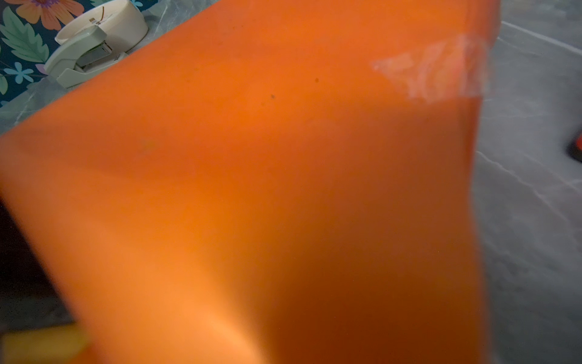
Query: If I'm looking through this camera, how far away is point <371, 325>, in cm? No need to be exact.
Result: around 5 centimetres
Query: If I'm looking through this camera, how far away is point <111, 36>, in cm? No need to be exact.
Result: around 32 centimetres
Query: If I'm looking through this camera, how far away is point <98, 70>, in cm? No need to be exact.
Result: around 30 centimetres
Query: If I'm looking through this camera, how far away is point <536, 327>, in cm? No need to be exact.
Result: around 8 centimetres
Query: If I'm looking through this camera, how far away is point <512, 43>, in cm? No need to be exact.
Result: around 16 centimetres
Query: If I'm looking through this camera, how far away is point <519, 70>, in cm? No need to be exact.
Result: around 15 centimetres
Query: At what distance from the camera does point <115, 59> appear, in cm? No need to be exact.
Result: around 31 centimetres
